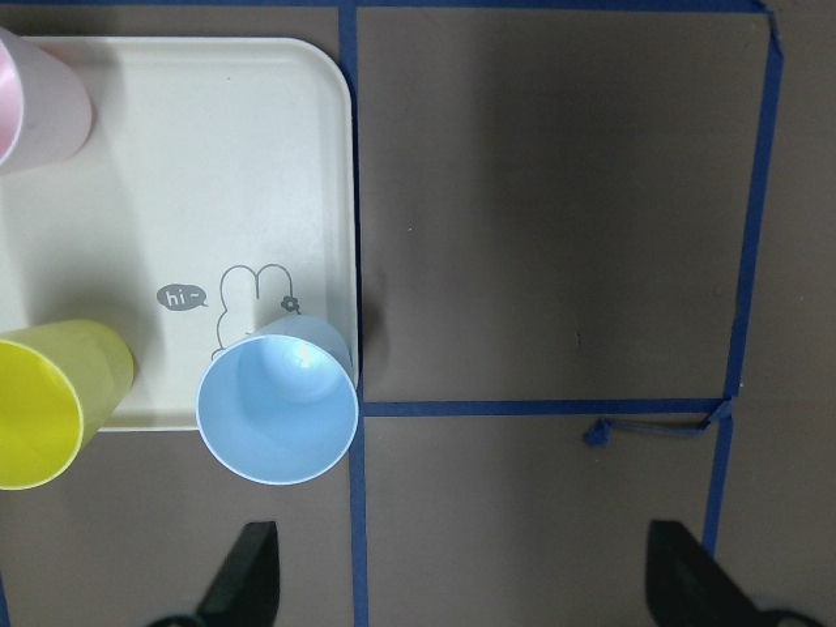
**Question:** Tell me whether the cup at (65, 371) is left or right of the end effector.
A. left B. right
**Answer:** A. left

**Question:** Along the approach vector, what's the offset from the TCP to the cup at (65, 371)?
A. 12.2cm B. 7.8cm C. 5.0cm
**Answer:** A. 12.2cm

